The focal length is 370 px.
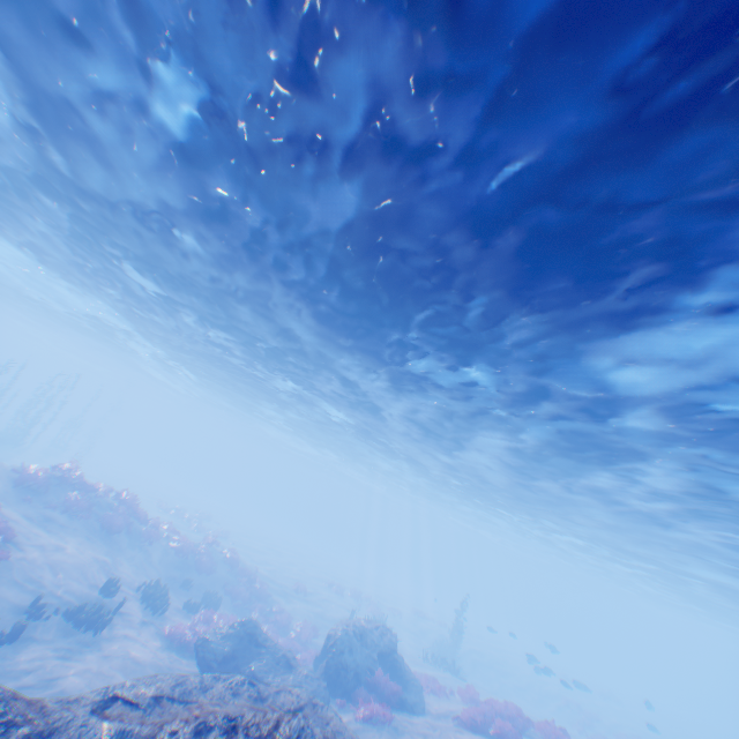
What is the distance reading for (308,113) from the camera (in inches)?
273

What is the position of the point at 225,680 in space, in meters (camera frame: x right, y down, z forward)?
(-2.82, 6.11, 7.25)

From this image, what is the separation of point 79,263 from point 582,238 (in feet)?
79.8

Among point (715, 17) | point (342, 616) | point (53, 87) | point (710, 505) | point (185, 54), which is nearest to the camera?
point (715, 17)

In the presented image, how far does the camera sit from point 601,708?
34062mm

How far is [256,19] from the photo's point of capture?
584 centimetres

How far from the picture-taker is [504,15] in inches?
184

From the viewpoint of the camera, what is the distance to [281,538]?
169ft

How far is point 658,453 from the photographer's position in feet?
44.0

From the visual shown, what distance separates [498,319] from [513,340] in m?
1.02

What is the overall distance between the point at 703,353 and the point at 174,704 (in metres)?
12.3

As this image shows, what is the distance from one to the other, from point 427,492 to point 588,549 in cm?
1795

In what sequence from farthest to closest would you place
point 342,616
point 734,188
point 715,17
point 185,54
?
point 342,616 → point 185,54 → point 734,188 → point 715,17

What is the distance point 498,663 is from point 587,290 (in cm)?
4187

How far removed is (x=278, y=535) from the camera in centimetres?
5375

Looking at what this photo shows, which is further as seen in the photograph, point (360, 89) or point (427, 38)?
point (360, 89)

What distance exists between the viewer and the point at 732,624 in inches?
1763

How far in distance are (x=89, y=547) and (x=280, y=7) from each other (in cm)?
2065

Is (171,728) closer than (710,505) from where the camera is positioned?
Yes

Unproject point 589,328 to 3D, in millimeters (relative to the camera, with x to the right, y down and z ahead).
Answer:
(5409, -1008, 9086)

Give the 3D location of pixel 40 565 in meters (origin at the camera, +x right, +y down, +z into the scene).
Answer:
(-12.14, 7.23, 13.66)

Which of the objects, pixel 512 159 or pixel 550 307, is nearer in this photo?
pixel 512 159

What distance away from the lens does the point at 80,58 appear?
7.88m
